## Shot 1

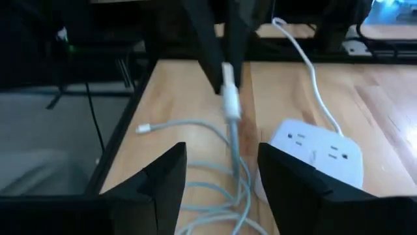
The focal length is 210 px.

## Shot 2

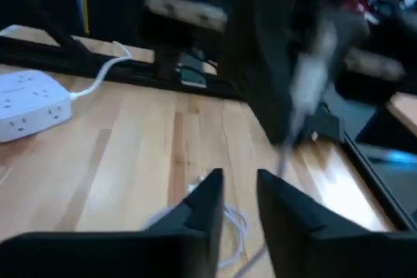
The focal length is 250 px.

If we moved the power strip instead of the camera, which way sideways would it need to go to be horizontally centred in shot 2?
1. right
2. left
1
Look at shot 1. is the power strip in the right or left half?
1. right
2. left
1
